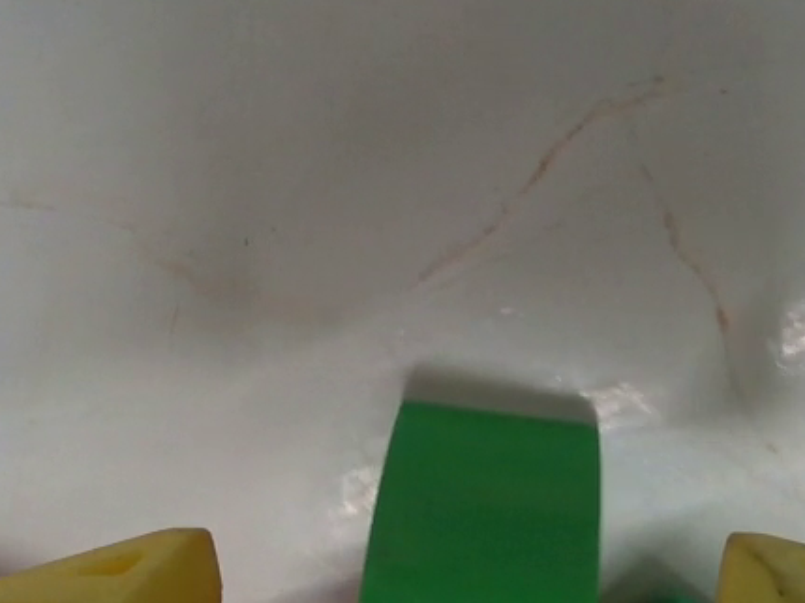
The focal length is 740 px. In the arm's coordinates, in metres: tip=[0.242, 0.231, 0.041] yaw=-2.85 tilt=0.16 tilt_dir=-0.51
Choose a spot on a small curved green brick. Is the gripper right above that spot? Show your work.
Small curved green brick: pixel (483, 551)
Going straight down, the gripper lands at: (475, 539)
Error right in the image ~ 0.002 m
Error up in the image ~ -0.002 m
Image right, in the arm's axes = (cos(yaw), sin(yaw)) = (cos(-2.85), sin(-2.85)) = (-0.958, -0.287)
Image up, in the arm's axes = (-sin(yaw), cos(yaw)) = (0.287, -0.958)
Move = error right * image right + error up * image up = 0.002 * (-0.958, -0.287) + (-0.002) * (0.287, -0.958) = (-0.002, 0.001) m
New position = tip + move = (0.242, 0.231) + (-0.002, 0.001) = (0.240, 0.232) m
Length of the move = sqrt((-0.002)**2 + 0.001**2) = 0.002 m
Lined up (within 0.02 m)? 0.002 < 0.02, so yes
